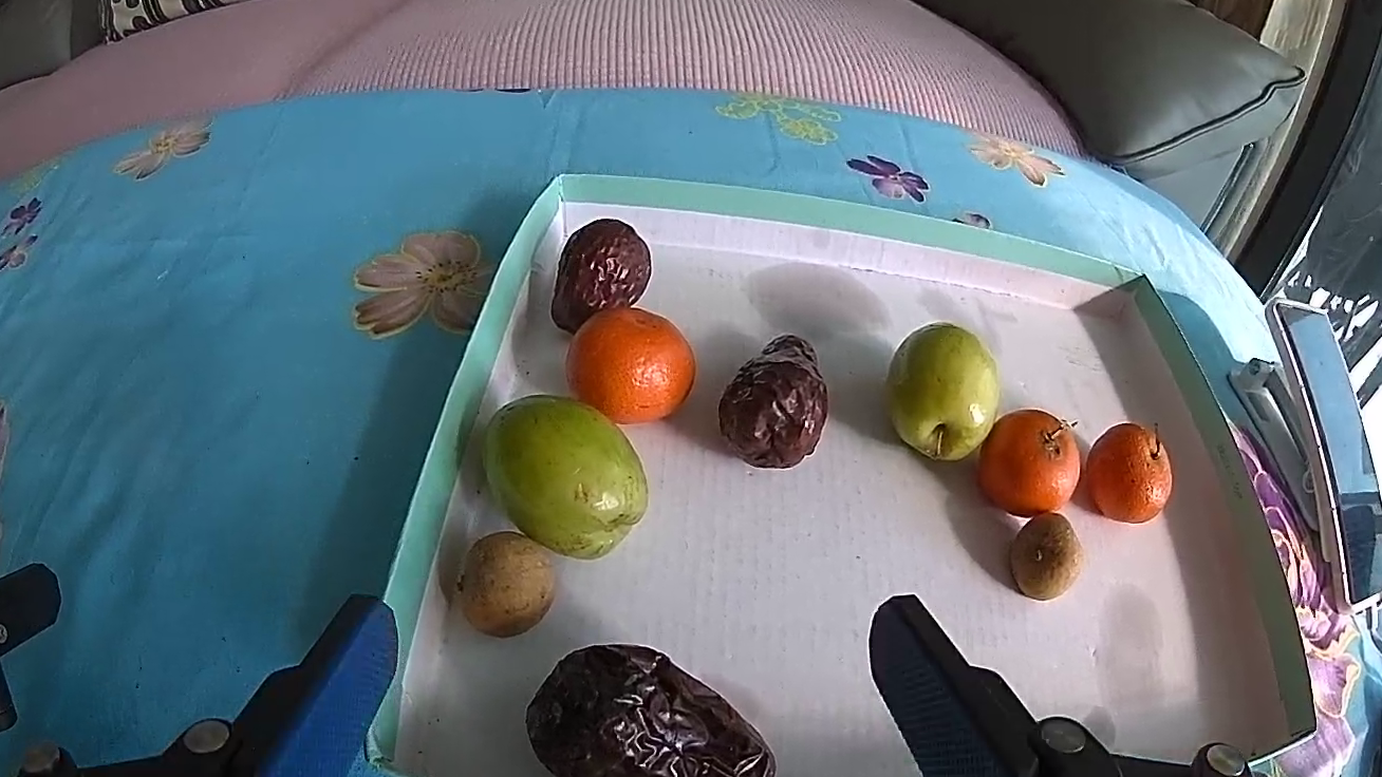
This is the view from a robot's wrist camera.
<question>To guard the green fruit at (x=564, y=474) against a sideways collision with the small brown fruit at (x=1045, y=555), on which side of the green fruit at (x=564, y=474) should a bumper go, left or right?
A. right
B. left</question>
<answer>A</answer>
<question>Horizontally speaking, is the small brown fruit at (x=1045, y=555) between the green fruit at (x=564, y=474) and the right edge of the image?
A. yes
B. no</question>
<answer>A</answer>
